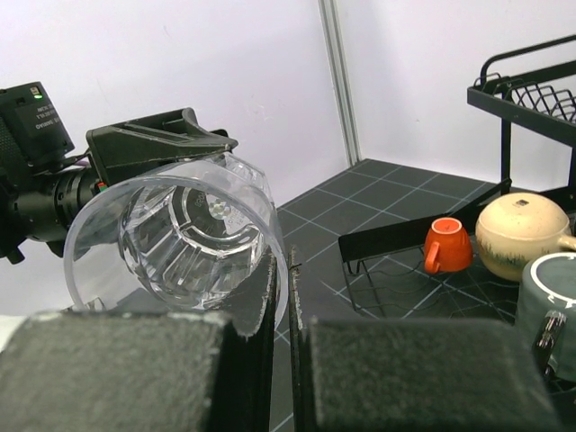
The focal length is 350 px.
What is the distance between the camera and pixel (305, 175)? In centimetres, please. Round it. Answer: 92 centimetres
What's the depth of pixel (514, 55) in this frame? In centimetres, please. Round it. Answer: 39 centimetres
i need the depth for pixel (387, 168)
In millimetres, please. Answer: 863 millimetres
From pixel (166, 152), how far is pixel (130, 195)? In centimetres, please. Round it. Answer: 5 centimetres
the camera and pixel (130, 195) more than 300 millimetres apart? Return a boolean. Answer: False
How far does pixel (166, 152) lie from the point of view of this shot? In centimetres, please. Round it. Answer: 19 centimetres
